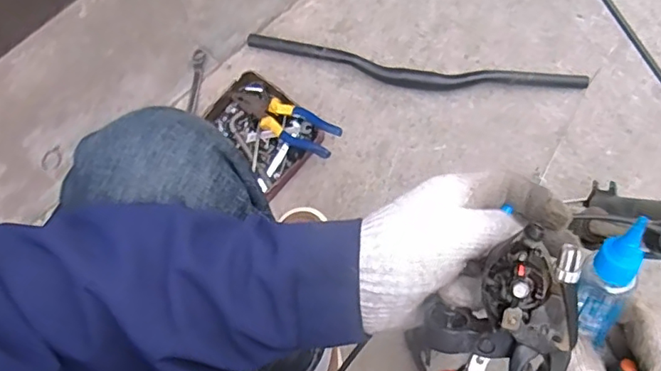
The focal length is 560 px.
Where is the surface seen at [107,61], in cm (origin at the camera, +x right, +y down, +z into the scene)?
(-35.9, -20.5, 96.0)

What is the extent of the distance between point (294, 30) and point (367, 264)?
69.9 cm

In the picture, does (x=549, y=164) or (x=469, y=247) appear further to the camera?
(x=549, y=164)

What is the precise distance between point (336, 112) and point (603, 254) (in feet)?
2.13

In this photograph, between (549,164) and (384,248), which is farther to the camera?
(549,164)

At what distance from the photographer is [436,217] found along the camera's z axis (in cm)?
32.1

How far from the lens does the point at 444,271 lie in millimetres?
309

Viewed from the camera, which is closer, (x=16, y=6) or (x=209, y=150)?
(x=209, y=150)

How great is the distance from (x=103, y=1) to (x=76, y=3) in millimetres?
46

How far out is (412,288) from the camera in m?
0.31

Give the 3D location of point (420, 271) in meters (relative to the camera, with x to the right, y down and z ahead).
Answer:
(0.050, 0.048, 0.306)

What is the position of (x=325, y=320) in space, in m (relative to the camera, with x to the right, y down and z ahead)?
(-0.002, 0.076, 0.323)

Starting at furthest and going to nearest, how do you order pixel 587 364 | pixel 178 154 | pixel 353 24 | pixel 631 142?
pixel 353 24 > pixel 631 142 > pixel 178 154 > pixel 587 364

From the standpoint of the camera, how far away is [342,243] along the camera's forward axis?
317 millimetres

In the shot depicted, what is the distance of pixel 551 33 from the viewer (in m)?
0.85

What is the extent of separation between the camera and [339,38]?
0.92 meters

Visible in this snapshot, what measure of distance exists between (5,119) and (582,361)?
3.173ft

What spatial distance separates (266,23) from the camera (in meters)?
0.93

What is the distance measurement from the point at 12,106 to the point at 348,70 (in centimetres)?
55.1

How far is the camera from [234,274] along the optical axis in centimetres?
32.2

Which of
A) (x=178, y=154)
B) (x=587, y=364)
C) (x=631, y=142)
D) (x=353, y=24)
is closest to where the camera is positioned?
(x=587, y=364)

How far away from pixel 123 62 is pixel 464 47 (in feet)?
1.83

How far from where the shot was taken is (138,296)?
1.045 ft
